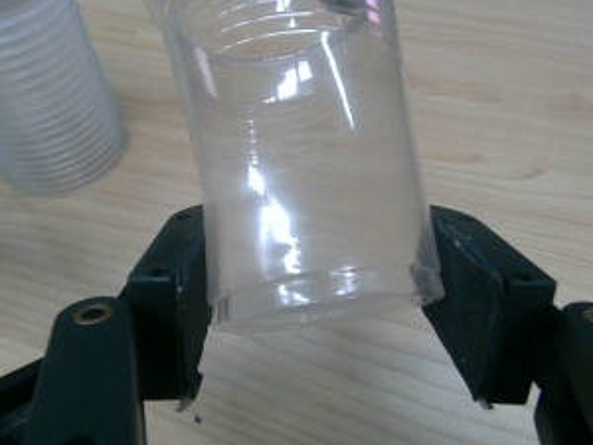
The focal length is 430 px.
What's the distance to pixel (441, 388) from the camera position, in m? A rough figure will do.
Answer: 0.17 meters
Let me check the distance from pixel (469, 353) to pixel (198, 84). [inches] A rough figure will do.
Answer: 3 inches
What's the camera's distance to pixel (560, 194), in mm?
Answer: 234 millimeters
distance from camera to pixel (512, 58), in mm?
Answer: 307 millimeters
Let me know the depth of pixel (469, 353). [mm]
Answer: 84 millimeters
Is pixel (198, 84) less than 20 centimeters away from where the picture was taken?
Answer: Yes
